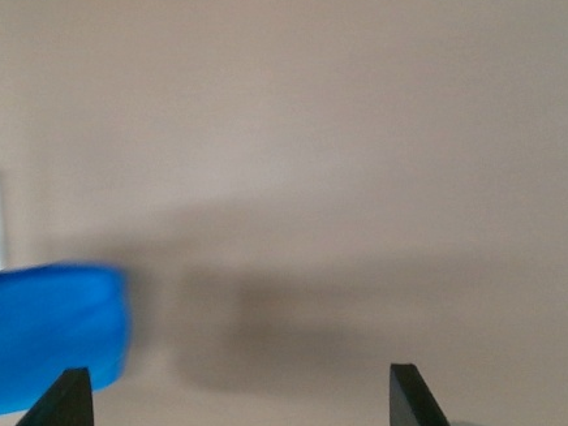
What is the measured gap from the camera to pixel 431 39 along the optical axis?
39.4 centimetres

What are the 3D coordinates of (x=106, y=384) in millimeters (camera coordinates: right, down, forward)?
(-188, 181, 534)

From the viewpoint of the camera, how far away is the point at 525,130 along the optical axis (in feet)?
1.204

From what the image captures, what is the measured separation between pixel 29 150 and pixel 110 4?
24.0cm

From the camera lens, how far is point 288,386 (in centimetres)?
48.6

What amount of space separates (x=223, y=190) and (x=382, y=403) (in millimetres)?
246

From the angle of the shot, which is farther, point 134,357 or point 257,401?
point 134,357

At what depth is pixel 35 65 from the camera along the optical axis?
2.158 feet

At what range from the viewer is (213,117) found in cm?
51.2

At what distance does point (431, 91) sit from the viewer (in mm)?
397

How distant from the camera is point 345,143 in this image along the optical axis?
437 millimetres

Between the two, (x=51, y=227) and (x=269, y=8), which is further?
(x=51, y=227)

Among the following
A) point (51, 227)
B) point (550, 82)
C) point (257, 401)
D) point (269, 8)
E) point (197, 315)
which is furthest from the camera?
point (51, 227)

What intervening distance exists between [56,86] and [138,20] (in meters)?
0.165

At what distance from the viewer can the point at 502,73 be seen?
1.219 ft

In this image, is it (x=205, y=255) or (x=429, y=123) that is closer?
(x=429, y=123)

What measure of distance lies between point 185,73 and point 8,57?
0.335 metres

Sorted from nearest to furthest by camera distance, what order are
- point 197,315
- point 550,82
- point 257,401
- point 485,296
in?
point 550,82 → point 485,296 → point 257,401 → point 197,315

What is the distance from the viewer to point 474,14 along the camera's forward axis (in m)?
0.378

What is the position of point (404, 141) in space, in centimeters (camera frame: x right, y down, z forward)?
(9.8, -5.9, 41.1)

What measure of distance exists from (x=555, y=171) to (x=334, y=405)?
0.892 ft

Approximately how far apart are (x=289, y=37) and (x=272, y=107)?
0.217ft

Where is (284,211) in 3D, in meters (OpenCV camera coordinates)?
(0.000, -0.002, 0.475)
